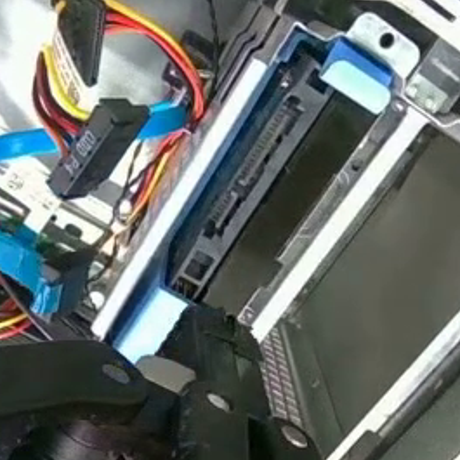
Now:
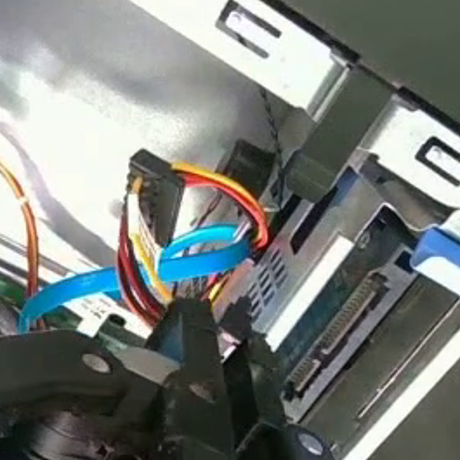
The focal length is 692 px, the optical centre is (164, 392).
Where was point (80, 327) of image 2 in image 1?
[27, 219]
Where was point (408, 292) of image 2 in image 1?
[322, 115]
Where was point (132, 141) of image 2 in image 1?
hidden
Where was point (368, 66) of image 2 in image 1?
out of view
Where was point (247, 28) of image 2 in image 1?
out of view
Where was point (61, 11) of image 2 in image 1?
out of view
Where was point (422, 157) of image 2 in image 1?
out of view
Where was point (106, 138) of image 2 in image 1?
hidden
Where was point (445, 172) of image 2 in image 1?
out of view
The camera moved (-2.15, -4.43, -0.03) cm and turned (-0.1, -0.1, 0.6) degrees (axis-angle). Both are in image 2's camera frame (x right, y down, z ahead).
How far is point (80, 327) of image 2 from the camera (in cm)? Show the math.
Match in image 1: (27, 219)
Lens distortion: small
Corrected for the turn = (27, 219) rotated by (0.1, 0.1, -0.6) degrees = (26, 219)
Parallax in y = 219 - 327 = -108 px
Pixels from centre = 219 - 392 = -173 px
Depth = (focal length * move down - pixels from centre * move ahead) / parallax = (692 * (-4.43) - (-173) * (-0.03)) / (-108) = (-3065.56 - 5.19) / (-108) = -3070.75 / (-108) = 28.4 cm
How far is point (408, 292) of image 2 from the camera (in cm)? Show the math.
Match in image 1: (322, 115)
Lens distortion: small
Corrected for the turn = (322, 115) rotated by (0.1, 0.1, -0.6) degrees = (320, 112)
Parallax in y = 112 - 292 = -180 px
Pixels from centre = 112 - 392 = -280 px
Depth = (focal length * move down - pixels from centre * move ahead) / parallax = (692 * (-4.43) - (-280) * (-0.03)) / (-180) = (-3065.56 - 8.4) / (-180) = -3073.96 / (-180) = 17.1 cm
